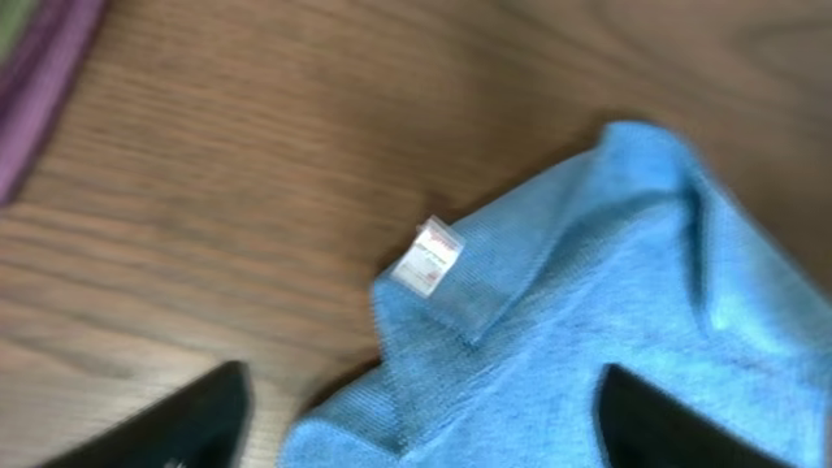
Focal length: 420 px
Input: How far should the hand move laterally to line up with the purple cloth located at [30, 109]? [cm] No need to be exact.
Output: Left 16 centimeters
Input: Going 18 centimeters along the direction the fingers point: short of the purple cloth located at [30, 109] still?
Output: No
